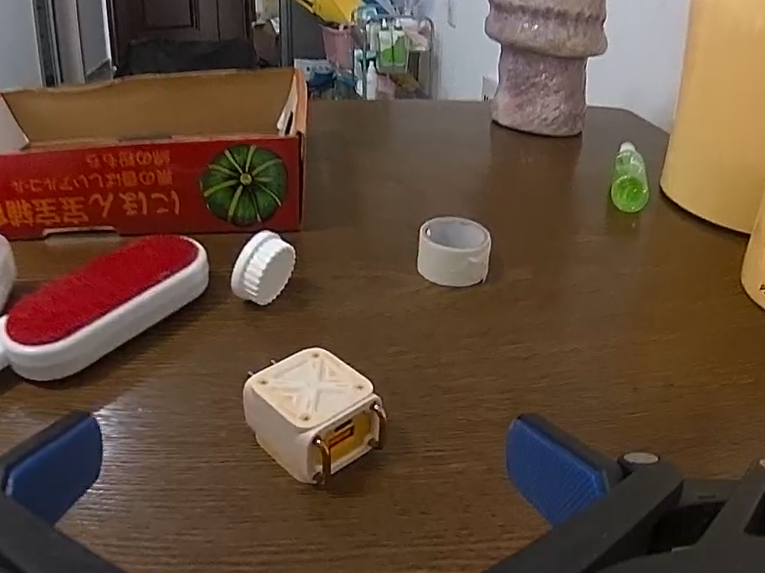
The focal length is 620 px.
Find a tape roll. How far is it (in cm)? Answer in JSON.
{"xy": [453, 251], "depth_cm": 36.1}
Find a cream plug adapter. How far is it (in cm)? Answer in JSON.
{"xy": [310, 413], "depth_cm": 23.2}
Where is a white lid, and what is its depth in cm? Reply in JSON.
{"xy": [261, 267], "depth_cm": 33.4}
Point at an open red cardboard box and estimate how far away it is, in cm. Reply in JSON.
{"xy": [102, 185], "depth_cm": 41.3}
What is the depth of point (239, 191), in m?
0.418
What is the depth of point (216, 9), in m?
4.530
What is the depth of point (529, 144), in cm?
61.1
